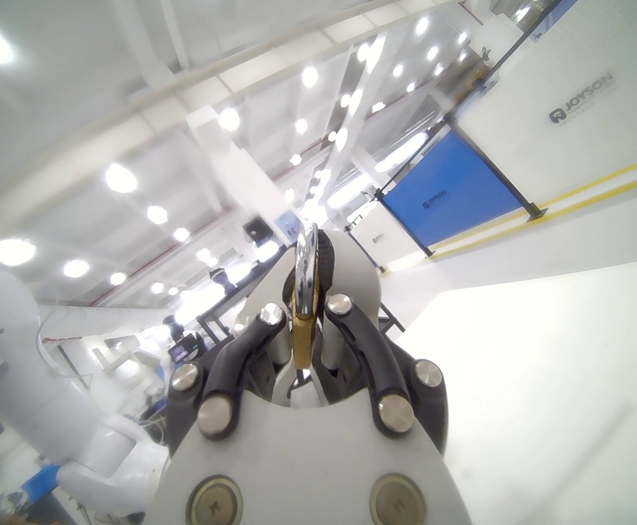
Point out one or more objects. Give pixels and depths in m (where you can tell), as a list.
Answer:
- chrome shackle (306, 258): 0.106 m
- lock (303, 342)

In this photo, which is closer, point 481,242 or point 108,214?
point 481,242

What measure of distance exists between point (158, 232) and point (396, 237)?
4337 millimetres

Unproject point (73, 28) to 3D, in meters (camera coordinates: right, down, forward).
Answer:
(-2.132, -2.021, 1.842)

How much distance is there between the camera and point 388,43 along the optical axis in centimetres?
375.3

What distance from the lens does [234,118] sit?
3365 mm

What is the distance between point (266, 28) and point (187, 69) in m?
1.188

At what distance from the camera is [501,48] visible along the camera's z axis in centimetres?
391.6

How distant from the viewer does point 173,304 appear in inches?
247.01

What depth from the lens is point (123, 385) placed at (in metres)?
4.589

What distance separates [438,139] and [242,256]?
474.5 cm

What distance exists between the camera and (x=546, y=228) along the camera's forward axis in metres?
1.714

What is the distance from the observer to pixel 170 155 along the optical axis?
129.90 inches

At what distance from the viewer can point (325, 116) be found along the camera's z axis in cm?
461.3

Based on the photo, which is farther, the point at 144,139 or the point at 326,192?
the point at 326,192

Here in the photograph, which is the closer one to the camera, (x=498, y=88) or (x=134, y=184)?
(x=498, y=88)

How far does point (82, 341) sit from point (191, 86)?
546.6 cm

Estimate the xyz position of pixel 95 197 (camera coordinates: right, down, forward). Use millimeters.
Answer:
(-2864, -751, 3053)
